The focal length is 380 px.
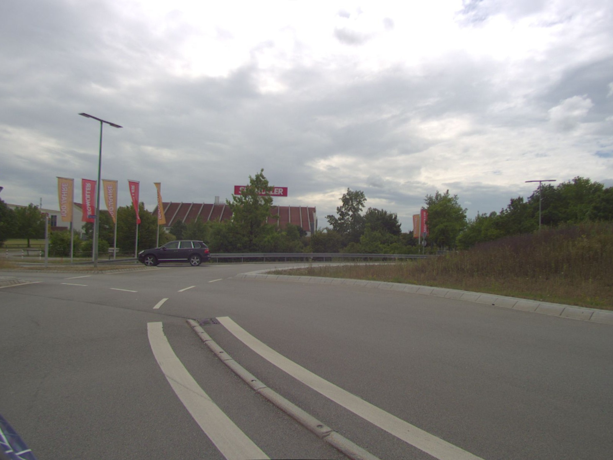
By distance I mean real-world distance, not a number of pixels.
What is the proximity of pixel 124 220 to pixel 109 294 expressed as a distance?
178 feet

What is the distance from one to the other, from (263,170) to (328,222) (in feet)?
50.2

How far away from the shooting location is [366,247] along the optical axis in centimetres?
4321

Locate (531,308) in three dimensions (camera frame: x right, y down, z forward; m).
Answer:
(4.94, 1.67, 8.55)

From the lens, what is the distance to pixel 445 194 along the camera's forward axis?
238 ft

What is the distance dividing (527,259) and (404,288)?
7.28m

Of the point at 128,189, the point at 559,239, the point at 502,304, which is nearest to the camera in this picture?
the point at 502,304

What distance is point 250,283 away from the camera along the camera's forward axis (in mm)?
14282

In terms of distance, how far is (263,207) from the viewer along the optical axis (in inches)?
1563

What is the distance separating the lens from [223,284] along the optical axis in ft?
46.2

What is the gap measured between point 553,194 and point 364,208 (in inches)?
1518

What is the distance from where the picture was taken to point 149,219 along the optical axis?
6385 centimetres

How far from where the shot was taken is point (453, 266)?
1736 cm

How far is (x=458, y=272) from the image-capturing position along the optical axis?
16584 millimetres

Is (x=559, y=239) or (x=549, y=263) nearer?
(x=549, y=263)

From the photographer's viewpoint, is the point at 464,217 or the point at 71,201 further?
the point at 464,217

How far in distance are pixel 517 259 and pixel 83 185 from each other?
119 feet

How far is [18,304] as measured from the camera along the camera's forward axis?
8700 millimetres

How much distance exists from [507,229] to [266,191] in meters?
40.6

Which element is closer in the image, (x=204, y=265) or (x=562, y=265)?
(x=562, y=265)

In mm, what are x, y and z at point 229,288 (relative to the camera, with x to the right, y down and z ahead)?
(-2573, 1886, 12643)

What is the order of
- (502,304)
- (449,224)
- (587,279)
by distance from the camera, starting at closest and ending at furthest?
(502,304) → (587,279) → (449,224)

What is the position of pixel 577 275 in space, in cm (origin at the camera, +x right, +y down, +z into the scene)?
(913, 150, 1317)
